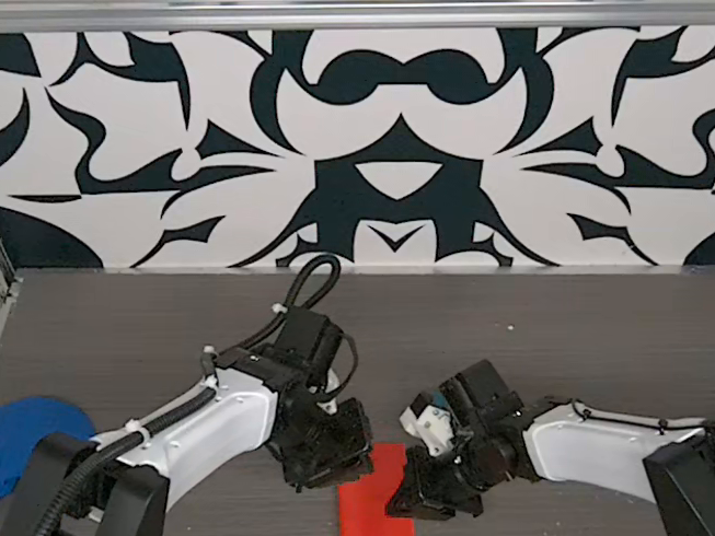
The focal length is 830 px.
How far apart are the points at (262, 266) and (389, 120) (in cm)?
31.6
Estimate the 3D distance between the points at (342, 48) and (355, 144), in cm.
13.8
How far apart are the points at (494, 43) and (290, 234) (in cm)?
40.4
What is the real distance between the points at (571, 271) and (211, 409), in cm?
79.2
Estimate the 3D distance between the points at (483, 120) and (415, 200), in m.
0.152
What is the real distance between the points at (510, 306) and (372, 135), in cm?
34.6
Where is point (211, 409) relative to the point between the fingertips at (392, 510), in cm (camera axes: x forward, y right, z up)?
-35.2, -15.2, 14.3
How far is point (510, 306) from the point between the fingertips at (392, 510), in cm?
42.8
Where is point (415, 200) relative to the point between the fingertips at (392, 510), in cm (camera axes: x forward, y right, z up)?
19.9, 4.1, 40.7
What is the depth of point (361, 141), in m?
1.117
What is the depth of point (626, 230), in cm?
125.0
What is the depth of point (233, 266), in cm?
128.9
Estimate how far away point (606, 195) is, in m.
1.195
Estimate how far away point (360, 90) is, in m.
1.063
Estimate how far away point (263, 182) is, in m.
1.169
